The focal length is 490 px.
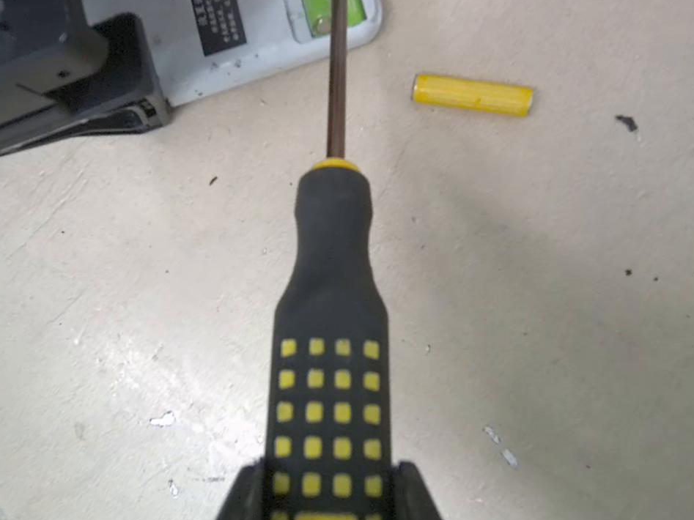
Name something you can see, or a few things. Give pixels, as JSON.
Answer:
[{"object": "screwdriver", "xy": [331, 365]}]

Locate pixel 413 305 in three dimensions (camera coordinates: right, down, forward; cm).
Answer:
(2.5, 1.5, 19.0)

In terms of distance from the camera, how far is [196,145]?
7.79 inches

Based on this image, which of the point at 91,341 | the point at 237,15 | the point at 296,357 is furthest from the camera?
the point at 91,341

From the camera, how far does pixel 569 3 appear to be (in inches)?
7.38

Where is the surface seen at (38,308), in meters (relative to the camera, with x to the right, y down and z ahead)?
(-0.128, 0.018, 0.202)

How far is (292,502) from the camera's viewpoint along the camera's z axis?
7.6 cm

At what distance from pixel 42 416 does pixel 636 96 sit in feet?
0.848

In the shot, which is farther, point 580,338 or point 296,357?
point 580,338

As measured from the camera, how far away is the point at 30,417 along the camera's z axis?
20.1 cm

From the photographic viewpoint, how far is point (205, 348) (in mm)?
196

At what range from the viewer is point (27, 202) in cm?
20.4

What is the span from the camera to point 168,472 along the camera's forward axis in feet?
0.642

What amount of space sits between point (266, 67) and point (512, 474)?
165mm

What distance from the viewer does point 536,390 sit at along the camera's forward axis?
0.185m

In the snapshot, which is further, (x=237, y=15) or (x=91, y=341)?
(x=91, y=341)

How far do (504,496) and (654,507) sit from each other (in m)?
0.050

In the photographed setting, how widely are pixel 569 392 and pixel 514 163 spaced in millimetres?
80
